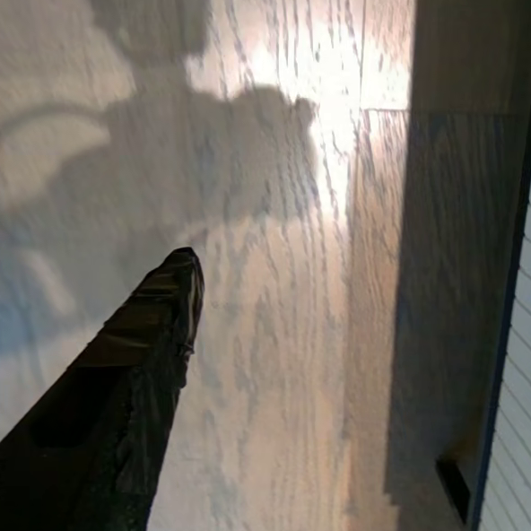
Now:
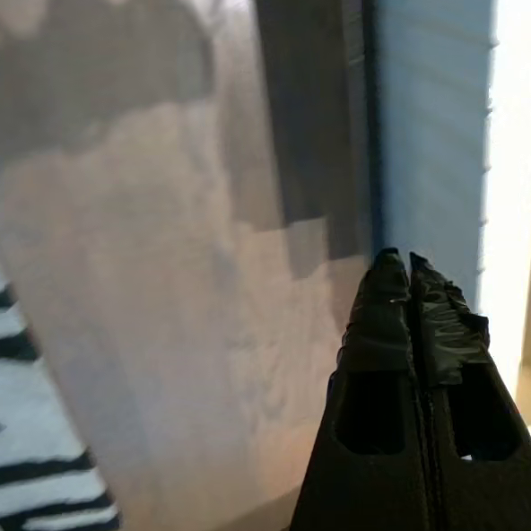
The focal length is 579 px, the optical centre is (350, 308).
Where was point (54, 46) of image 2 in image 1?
[59, 242]
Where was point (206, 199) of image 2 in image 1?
[213, 417]
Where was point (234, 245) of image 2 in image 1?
[239, 468]
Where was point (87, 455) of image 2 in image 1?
out of view
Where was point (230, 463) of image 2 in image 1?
out of view
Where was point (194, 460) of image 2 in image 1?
out of view
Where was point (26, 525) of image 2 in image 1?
out of view
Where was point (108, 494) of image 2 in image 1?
out of view
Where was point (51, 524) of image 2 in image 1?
out of view
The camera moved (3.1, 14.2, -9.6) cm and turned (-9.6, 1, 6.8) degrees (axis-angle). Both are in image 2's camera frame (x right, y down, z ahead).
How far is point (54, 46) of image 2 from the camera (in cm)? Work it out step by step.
In image 1: (59, 242)
Lens distortion: small
With the camera's turn undone = (59, 242) rotated by (9.6, -1, -6.8) degrees = (26, 178)
Parallax in y = 178 - 46 = 132 px
Pixels from centre = 178 - 308 = -130 px
Depth = (focal length * move down - pixels from centre * move ahead) / parallax = (579 * 14.2 - (-130) * (-9.6)) / 132 = (8221.8 - 1248) / 132 = 6973.8 / 132 = 52.8 cm
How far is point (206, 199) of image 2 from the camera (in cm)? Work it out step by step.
In image 1: (213, 417)
Lens distortion: small
With the camera's turn undone = (213, 417) rotated by (9.6, -1, -6.8) degrees = (213, 335)
Parallax in y = 335 - 199 = 136 px
Pixels from centre = 335 - 308 = 27 px
Depth = (focal length * move down - pixels from centre * move ahead) / parallax = (579 * 14.2 - 27 * (-9.6)) / 136 = (8221.8 - (-259.2)) / 136 = 8481 / 136 = 62.4 cm
